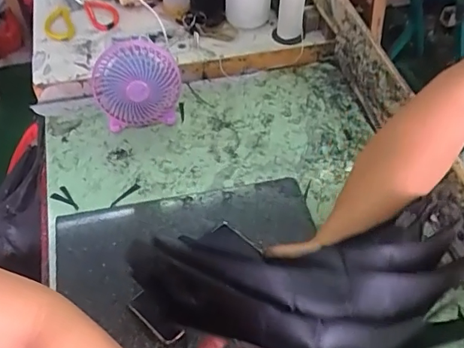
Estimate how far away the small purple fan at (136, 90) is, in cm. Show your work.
Opposite edges: (136, 38), (136, 127)
True size ≈ 14.0 cm
Apparent size = 127 - 38 = 89 px
Focal length ≈ 480 px
Distance = focal length × true size / apparent size = 480 × 14.0 / 89 = 75.5 cm
